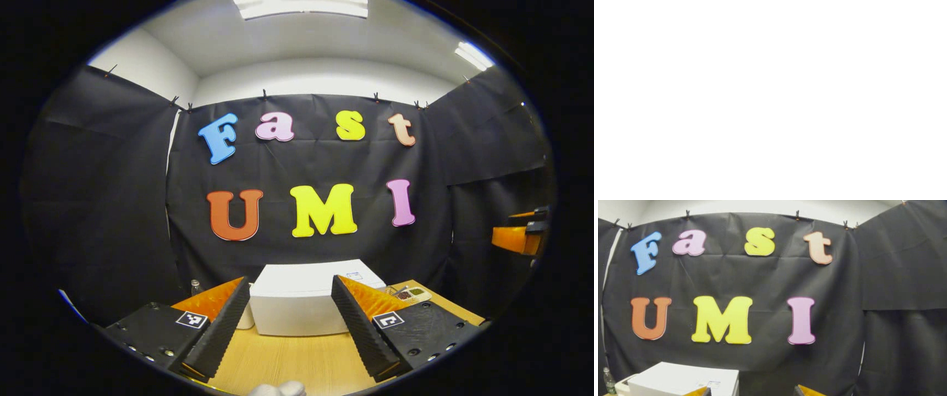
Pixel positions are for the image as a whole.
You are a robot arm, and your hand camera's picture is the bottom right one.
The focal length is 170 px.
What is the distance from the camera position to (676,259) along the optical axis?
94.0cm

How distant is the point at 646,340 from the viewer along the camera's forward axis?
804 millimetres

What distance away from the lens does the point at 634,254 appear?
861mm

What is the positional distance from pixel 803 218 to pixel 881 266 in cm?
65.3

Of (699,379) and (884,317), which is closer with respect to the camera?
(699,379)

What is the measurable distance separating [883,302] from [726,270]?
0.962 metres

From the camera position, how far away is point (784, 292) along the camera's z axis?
994 mm

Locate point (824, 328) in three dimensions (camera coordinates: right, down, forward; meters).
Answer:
(0.325, 0.205, 0.972)

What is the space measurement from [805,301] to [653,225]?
130.0 cm

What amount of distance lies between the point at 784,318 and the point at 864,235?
0.890m

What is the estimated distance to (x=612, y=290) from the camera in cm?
78.8

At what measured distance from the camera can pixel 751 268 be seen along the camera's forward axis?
1.001m

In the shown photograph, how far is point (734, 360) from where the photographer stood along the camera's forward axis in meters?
0.884

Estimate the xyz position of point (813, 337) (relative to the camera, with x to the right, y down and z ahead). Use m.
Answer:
(0.249, 0.261, 0.946)

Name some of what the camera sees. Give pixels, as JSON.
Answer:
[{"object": "microwave oven", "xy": [683, 390]}, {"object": "clear bottle", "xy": [609, 381]}]

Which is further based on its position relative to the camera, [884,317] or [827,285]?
[827,285]

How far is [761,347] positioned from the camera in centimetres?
91.6
